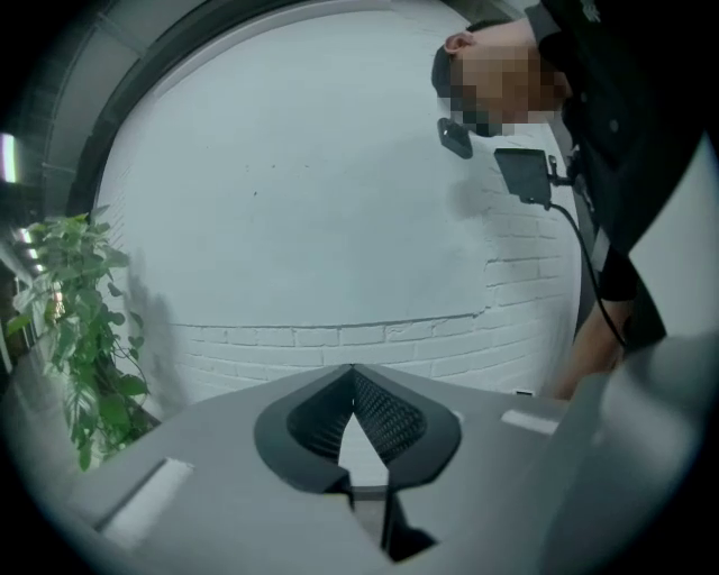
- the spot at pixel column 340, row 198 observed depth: 0.38 m
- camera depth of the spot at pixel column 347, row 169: 0.38 m
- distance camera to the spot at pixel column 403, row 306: 0.40 m
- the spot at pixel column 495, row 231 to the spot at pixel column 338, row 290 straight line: 0.44 m
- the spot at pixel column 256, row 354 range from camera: 0.45 m
